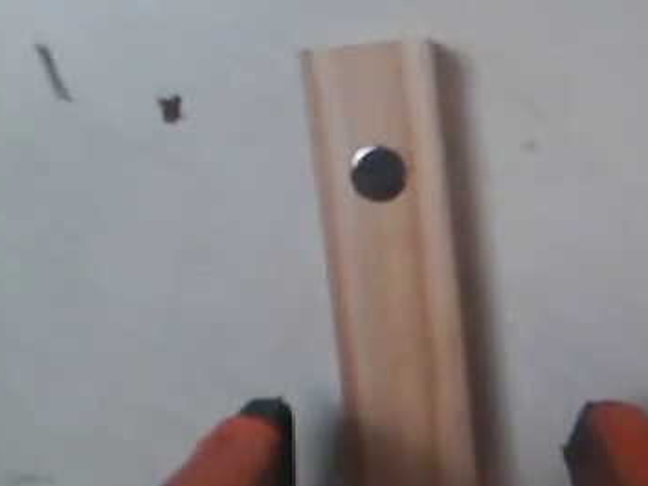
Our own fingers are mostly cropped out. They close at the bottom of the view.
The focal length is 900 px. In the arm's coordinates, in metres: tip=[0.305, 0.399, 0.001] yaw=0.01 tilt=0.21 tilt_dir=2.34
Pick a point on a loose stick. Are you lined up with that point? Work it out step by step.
Loose stick: pixel (388, 241)
Spot straight below the gripper: (438, 466)
Offset right in the picture ≈ -0.007 m
Offset up in the picture ≈ 0.030 m
Picture right, in the arm's axes = (cos(yaw), sin(yaw)) = (cos(0.01), sin(0.01)) = (1.000, 0.010)
Picture up, in the arm's axes = (-sin(yaw), cos(yaw)) = (-0.010, 1.000)
Move = offset right × picture right + offset up × picture up = -0.007 × (1.000, 0.010) + 0.030 × (-0.010, 1.000) = (-0.007, 0.030) m
Goal = tip + move = (0.305, 0.399) + (-0.007, 0.030) = (0.298, 0.429) m
Length of the move = √((-0.007)² + 0.030²) = 0.031 m
Lined up (within 0.02 m)? 0.031 ≥ 0.02, so no
